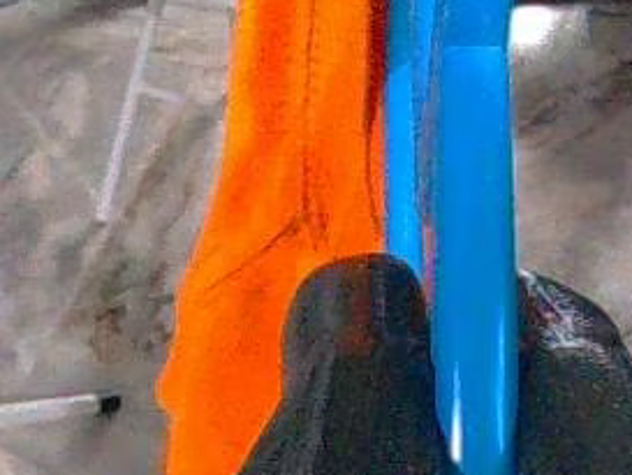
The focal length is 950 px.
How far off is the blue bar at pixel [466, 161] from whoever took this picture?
7.3 centimeters
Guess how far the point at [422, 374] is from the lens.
7.2 centimeters
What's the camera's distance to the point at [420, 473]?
6.3 centimeters
